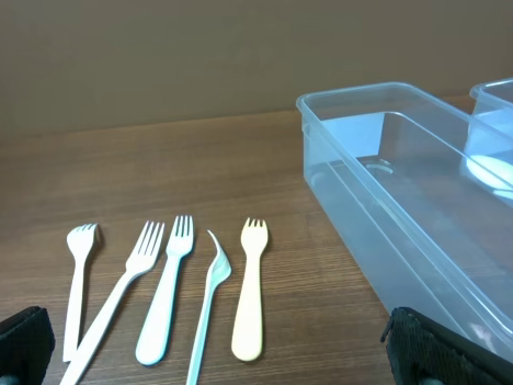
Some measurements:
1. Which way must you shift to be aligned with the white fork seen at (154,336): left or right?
Left
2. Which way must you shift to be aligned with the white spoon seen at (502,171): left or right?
Right
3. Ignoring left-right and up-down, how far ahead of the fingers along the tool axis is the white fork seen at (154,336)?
13 centimetres
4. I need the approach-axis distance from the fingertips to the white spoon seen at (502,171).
22 centimetres
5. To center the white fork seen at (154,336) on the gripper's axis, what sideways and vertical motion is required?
Left 5 centimetres, then down 14 centimetres
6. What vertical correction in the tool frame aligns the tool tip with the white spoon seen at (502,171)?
Down 4 centimetres
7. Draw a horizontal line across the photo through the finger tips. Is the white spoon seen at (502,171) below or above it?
Above
